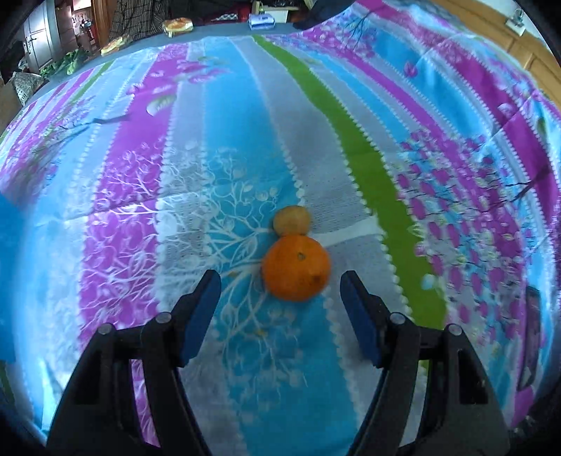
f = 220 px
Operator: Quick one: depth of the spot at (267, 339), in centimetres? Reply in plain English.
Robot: The camera is separated from the spot at (267, 339) by 11.8 cm.
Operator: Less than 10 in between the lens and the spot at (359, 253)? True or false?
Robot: True.
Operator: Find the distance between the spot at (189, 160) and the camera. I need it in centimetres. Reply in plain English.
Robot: Looking through the camera, the spot at (189, 160) is about 17.9 cm away.
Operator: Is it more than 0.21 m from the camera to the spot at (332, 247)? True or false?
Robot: False.
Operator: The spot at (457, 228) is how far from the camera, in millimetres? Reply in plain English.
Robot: Looking through the camera, the spot at (457, 228) is about 170 mm away.
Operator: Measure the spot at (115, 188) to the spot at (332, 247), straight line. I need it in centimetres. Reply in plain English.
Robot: The real-world distance between the spot at (115, 188) and the spot at (332, 247) is approximately 19.3 cm.
